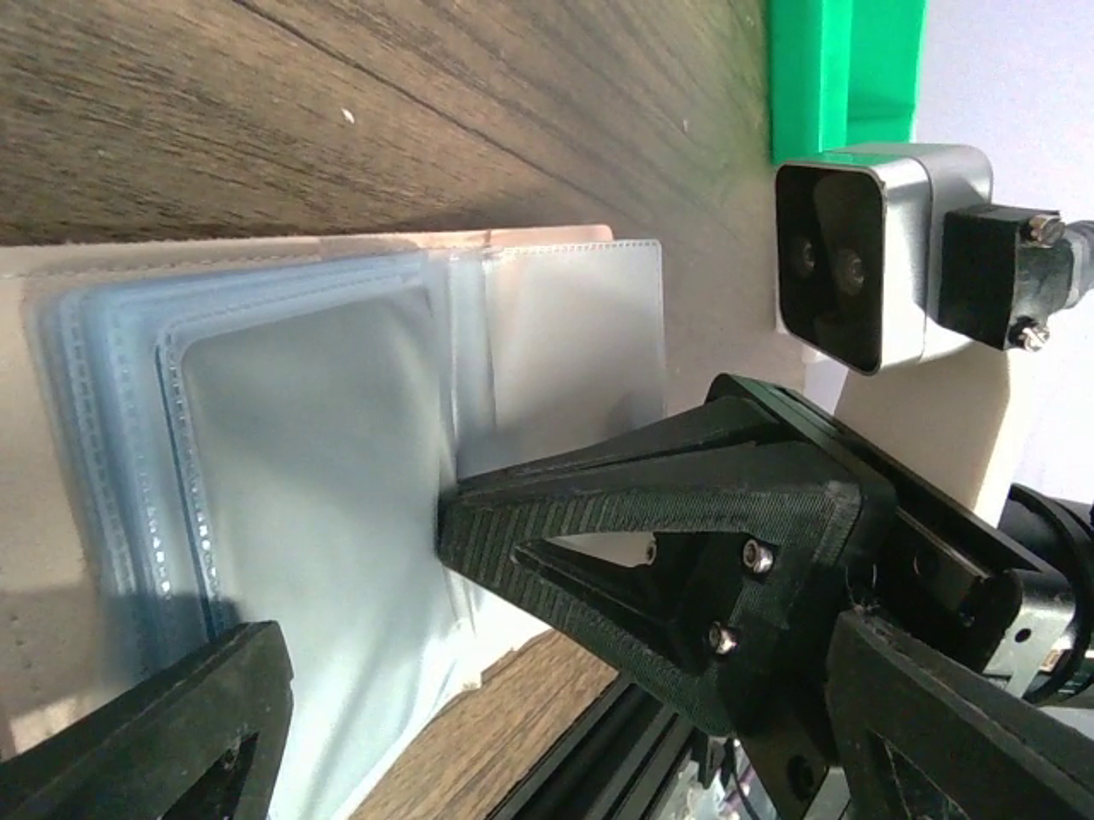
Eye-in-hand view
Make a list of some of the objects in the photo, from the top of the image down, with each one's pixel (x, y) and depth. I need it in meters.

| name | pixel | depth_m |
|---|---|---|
| green plastic bin | [845, 72] | 0.382 |
| clear plastic pouch | [282, 445] | 0.099 |

